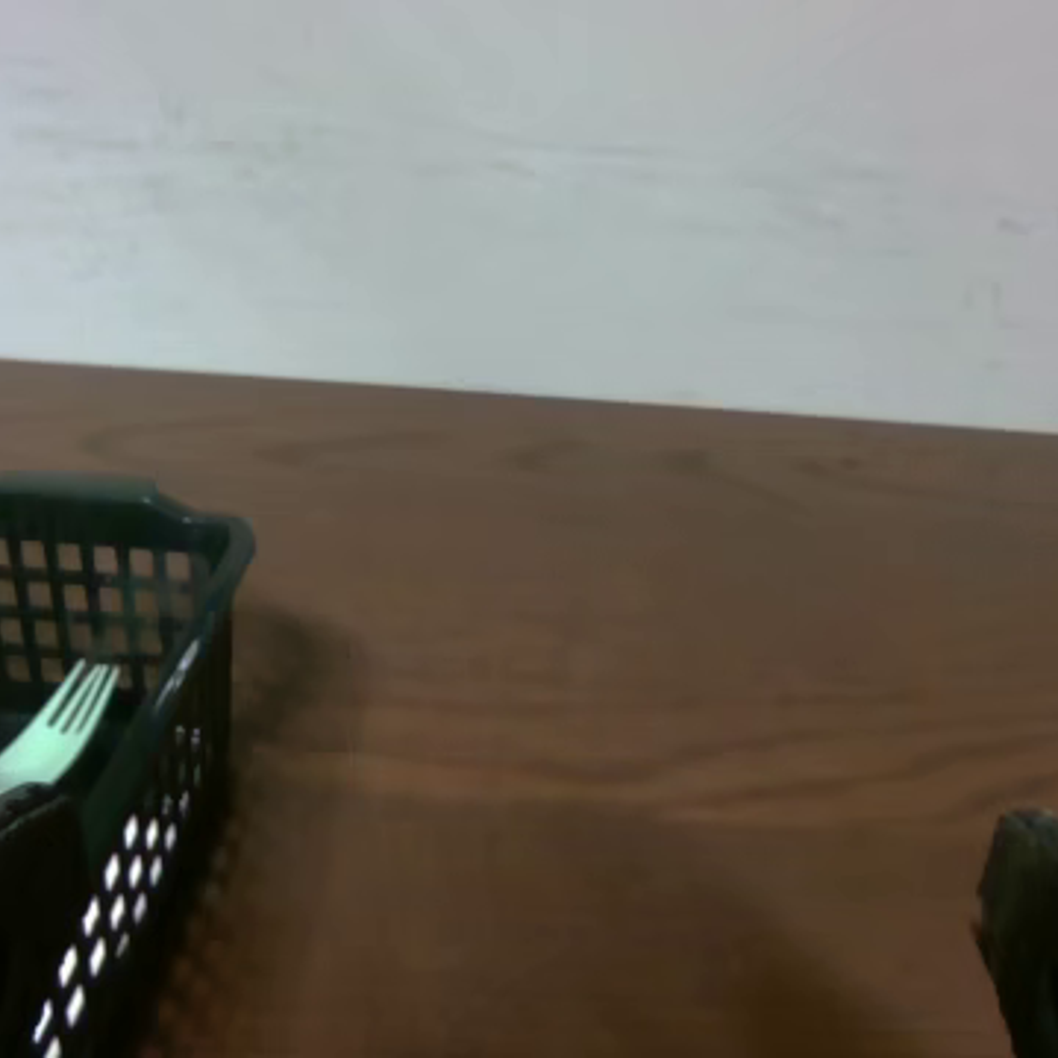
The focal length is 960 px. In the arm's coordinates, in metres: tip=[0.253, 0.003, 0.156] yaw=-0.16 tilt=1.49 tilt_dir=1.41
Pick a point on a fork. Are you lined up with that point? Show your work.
Fork: at (42, 753)
Going straight down, the gripper lands: below the image
Error right in the image ~ -0.156 m
Error up in the image ~ 0.163 m
Image right, in the arm's axes = (cos(yaw), sin(yaw)) = (cos(-0.16), sin(-0.16)) = (0.987, -0.159)
Image up, in the arm's axes = (-sin(yaw), cos(yaw)) = (0.159, 0.987)
Move = error right * image right + error up * image up = -0.156 * (0.987, -0.159) + 0.163 * (0.159, 0.987) = (-0.128, 0.186) m
New position = tip + move = (0.253, 0.003) + (-0.128, 0.186) = (0.125, 0.189) m
Length of the move = sqrt((-0.128)**2 + 0.186**2) = 0.226 m
Lined up (within 0.02 m)? 0.226 >= 0.02, so no
